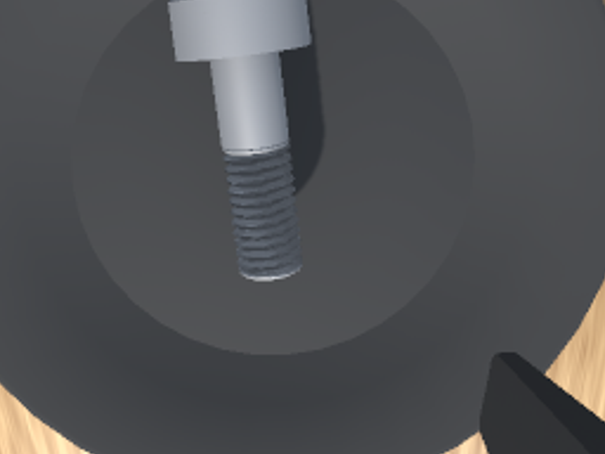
The image puts the plate near [393, 143] at a depth of 21.8 centimetres.
Measured from the camera, the bolt near [251, 107] is 18.2 centimetres away.
As the crow flies, the point at [459, 135] to the point at [154, 107] is 9.8 centimetres.
From the viewpoint of this photo, the point at [72, 169] is 21.1 centimetres away.
The estimated depth of the point at [575, 57] from the camera is 19.9 centimetres.
